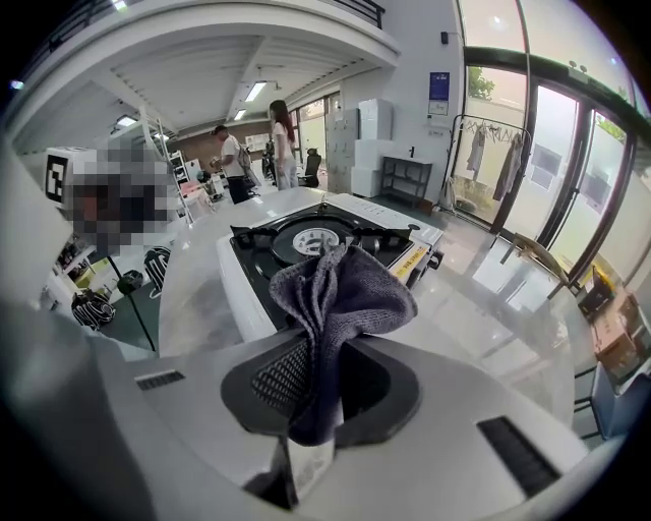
Operator: Tell me which of point [229, 213] and point [373, 160] sits nearer to the lens.
Robot: Between point [373, 160] and point [229, 213], the nearer to the camera turns out to be point [229, 213].
Operator: Is point [430, 184] farther from the camera than point [212, 190], or is it the other way around?
Robot: Comparing point [430, 184] with point [212, 190], the object at greater depth is point [212, 190].
Operator: Estimate depth: point [329, 146]. Answer in metres.
Robot: The depth at point [329, 146] is 2.87 meters.
Operator: How far from the camera would you say point [455, 174] is (metres)?
Robot: Along the camera's viewing axis, point [455, 174] is 1.80 meters out.
Operator: Range to point [427, 199] (metres)?
Robot: Looking through the camera, point [427, 199] is about 2.16 meters away.
